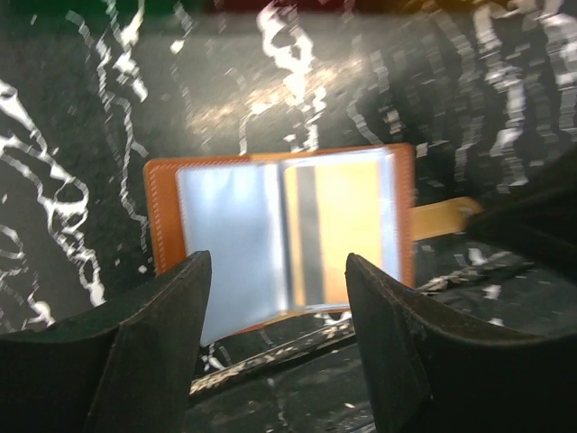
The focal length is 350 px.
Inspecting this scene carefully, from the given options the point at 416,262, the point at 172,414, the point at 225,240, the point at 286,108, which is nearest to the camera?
the point at 172,414

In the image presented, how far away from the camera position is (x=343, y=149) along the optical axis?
224 mm

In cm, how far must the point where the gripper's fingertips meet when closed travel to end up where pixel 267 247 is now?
6.1

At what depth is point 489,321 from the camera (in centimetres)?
25.8

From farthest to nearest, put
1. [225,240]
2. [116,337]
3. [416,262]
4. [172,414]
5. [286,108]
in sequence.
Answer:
[416,262] → [286,108] → [225,240] → [172,414] → [116,337]

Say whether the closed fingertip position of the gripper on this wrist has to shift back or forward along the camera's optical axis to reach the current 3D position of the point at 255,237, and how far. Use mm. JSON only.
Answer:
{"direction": "forward", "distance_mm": 56}

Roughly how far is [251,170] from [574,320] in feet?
0.891

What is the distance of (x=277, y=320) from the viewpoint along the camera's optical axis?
228 millimetres

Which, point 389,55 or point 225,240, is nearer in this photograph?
point 225,240

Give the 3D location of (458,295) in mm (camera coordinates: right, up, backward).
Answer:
(128, -55, -254)

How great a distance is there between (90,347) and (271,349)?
0.634ft

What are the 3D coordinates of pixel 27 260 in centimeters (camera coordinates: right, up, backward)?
(-15.0, -2.4, -20.6)

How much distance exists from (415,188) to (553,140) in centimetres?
10.7

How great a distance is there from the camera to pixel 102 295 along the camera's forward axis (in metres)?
0.214

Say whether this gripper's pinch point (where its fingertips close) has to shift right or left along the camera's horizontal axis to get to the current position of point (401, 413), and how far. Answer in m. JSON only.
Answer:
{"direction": "right", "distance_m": 0.030}

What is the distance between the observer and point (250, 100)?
212 millimetres

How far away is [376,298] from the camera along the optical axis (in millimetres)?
102

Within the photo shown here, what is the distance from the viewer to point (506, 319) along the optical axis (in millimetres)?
261

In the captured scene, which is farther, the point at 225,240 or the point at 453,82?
the point at 453,82

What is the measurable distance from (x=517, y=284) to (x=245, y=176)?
0.217 meters

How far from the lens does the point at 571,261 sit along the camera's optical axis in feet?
0.592

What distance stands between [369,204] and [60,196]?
18.1 centimetres

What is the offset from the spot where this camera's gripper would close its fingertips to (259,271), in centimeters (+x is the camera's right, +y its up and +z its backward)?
(-1.2, -1.2, -5.9)

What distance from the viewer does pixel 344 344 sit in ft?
0.807

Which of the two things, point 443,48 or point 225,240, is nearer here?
point 225,240

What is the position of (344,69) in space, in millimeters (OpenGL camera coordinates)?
(39, 93, -218)
